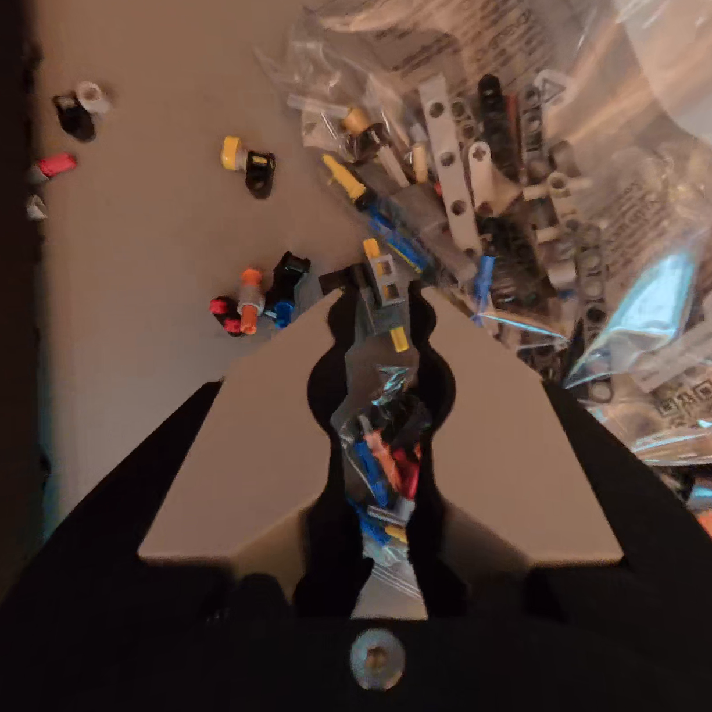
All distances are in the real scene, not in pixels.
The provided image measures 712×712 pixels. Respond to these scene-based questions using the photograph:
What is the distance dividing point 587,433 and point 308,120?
0.142m

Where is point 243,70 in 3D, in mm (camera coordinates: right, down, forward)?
(-40, -102, 165)

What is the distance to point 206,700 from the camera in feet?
0.160

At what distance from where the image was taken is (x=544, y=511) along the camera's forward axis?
0.226 feet

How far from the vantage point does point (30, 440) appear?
0.530 ft

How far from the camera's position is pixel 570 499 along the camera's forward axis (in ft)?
0.231

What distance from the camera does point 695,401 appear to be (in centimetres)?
12.9

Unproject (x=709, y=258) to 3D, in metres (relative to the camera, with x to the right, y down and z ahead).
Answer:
(0.098, -0.027, 0.123)

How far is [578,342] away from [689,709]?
0.109m

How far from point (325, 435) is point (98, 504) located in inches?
1.39

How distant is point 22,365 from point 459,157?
0.521 ft

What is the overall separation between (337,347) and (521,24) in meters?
0.134

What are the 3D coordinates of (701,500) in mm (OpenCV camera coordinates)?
(116, 48, 152)

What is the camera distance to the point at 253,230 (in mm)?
168

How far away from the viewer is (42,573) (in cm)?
6.4

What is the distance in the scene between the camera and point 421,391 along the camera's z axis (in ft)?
0.367

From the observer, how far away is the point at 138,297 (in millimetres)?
170
